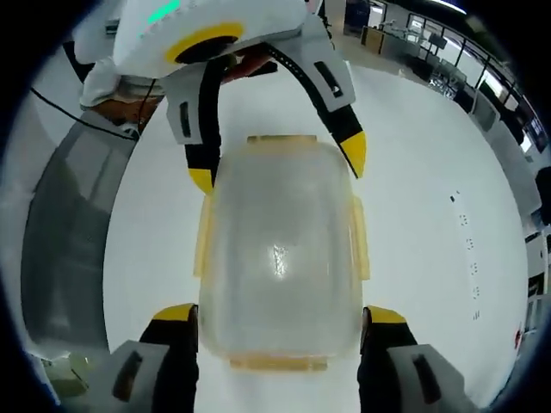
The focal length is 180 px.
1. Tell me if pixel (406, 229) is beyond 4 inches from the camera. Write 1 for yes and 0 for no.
1
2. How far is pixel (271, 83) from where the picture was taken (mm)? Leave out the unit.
319
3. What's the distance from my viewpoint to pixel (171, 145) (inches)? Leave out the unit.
10.3
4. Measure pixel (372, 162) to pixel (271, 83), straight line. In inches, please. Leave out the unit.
11.1
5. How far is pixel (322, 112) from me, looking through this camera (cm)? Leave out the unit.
9.9
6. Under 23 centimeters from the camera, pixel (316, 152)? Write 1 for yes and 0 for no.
1
